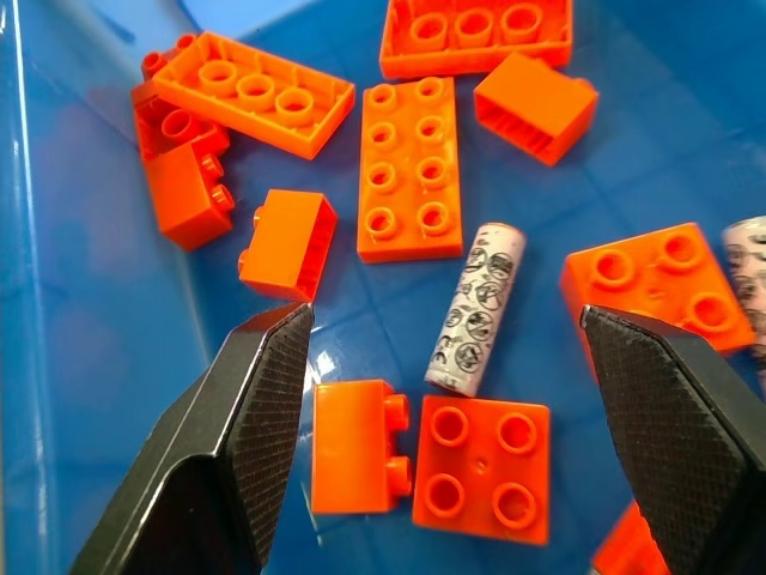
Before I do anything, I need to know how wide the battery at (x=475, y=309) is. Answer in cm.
1.4 cm
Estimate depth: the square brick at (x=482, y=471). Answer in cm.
11.4 cm
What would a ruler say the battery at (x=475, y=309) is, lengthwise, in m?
0.050 m
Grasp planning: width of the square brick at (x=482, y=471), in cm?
3.1 cm
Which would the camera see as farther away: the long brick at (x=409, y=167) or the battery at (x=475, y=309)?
the long brick
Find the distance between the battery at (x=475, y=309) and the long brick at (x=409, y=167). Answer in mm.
54 mm
